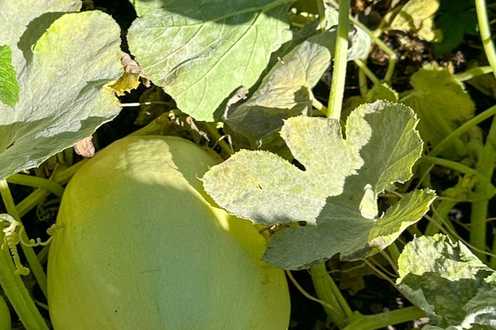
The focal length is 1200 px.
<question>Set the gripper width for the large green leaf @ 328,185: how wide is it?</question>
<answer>6.0 in wide.</answer>
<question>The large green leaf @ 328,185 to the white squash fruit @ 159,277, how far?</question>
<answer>Close to 5.9 in.</answer>
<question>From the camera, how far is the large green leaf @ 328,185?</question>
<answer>36.9 in.</answer>
